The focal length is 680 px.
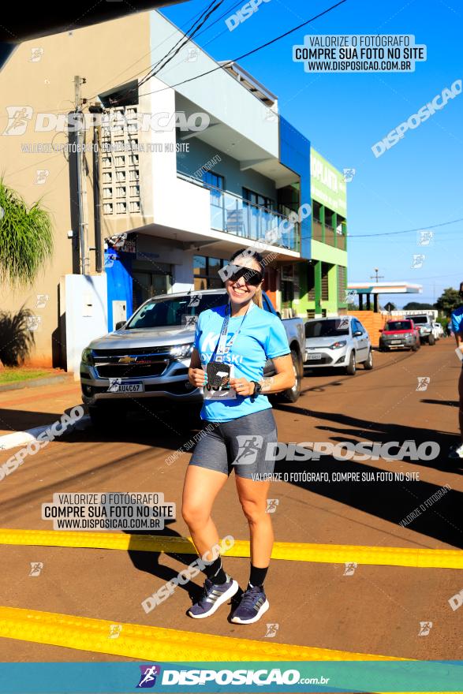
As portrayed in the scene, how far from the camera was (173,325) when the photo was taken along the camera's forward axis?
961 centimetres

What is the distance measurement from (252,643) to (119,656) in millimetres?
650

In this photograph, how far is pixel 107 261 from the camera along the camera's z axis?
18.4 metres

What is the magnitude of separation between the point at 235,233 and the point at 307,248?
10.1 m

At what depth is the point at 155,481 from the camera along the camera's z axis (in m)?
6.63

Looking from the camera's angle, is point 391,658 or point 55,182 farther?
point 55,182

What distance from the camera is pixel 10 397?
13328 mm

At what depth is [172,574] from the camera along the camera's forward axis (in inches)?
171

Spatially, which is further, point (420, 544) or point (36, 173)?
point (36, 173)

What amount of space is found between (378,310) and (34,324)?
133 ft

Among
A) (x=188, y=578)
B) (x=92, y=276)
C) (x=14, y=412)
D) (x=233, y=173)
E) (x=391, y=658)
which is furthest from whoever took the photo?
(x=233, y=173)

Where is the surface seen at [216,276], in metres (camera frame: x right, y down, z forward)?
(-0.57, -2.68, 25.75)

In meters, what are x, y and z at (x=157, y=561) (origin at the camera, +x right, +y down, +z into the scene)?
(-0.50, 1.45, 4.57)

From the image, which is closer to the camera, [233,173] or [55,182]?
[55,182]

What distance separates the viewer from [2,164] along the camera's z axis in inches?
765

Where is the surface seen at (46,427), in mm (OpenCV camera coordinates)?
(-2610, 1139, 9555)

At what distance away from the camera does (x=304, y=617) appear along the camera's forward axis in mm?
3648

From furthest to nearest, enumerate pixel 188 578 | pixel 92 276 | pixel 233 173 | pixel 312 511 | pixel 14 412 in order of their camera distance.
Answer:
1. pixel 233 173
2. pixel 92 276
3. pixel 14 412
4. pixel 312 511
5. pixel 188 578

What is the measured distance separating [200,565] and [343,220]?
41.6 m

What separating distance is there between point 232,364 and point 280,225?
85.0 feet

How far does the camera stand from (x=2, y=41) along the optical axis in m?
7.25

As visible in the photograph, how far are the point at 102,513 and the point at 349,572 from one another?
2.31m

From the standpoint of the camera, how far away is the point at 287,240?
29.4 m
